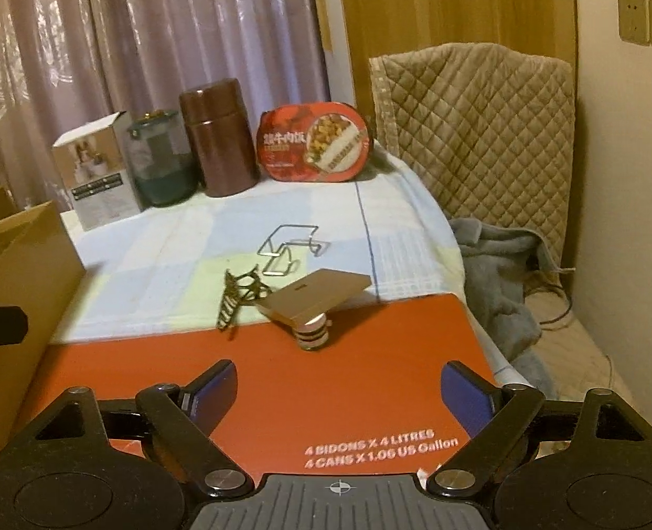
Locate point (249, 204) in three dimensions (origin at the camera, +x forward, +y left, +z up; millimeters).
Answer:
(620, 123, 97)

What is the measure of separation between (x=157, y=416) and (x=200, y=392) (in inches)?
1.10

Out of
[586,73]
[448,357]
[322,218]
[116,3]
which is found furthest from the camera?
[116,3]

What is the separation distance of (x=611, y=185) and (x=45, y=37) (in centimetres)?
204.5

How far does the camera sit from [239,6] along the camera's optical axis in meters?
1.203

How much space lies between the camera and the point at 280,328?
37.9cm

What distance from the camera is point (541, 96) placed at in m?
0.627

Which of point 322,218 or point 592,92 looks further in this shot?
point 592,92

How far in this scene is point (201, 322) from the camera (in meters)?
0.400

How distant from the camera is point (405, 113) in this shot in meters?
0.653

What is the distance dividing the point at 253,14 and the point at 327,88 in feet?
1.362

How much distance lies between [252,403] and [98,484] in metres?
0.270

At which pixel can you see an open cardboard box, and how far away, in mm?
[10,277], 349 mm

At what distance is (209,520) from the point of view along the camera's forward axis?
0.047 m

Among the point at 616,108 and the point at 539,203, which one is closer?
the point at 616,108

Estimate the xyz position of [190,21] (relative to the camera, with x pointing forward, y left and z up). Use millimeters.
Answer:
(1235, 526, 933)

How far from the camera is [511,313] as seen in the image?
2.353 feet

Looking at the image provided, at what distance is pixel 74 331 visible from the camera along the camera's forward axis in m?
0.420

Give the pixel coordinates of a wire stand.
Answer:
(284, 246)
